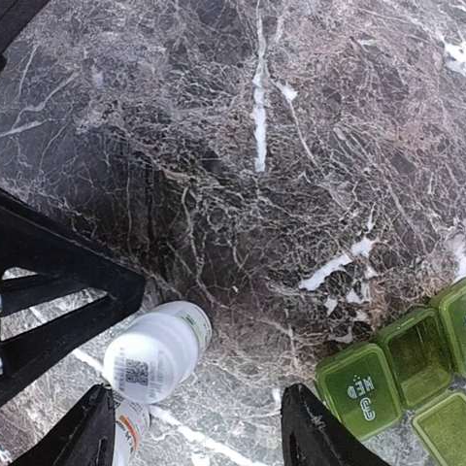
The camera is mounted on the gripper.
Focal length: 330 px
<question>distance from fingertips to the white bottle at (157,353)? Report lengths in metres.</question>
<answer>0.020</answer>
